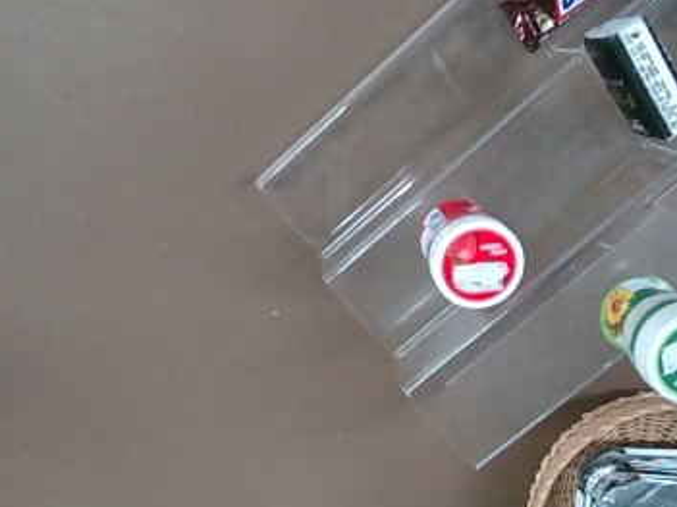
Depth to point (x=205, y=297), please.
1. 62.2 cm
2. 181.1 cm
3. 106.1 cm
1. 62.2 cm
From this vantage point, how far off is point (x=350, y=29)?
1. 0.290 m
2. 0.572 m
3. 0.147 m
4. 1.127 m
2. 0.572 m
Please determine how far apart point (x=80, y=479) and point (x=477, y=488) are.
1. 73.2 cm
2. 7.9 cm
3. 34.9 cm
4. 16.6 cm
3. 34.9 cm
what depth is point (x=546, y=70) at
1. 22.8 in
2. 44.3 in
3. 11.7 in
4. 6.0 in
1. 22.8 in
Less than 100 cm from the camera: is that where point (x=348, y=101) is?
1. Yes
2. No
1. Yes
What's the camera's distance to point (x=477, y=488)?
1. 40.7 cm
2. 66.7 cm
2. 66.7 cm
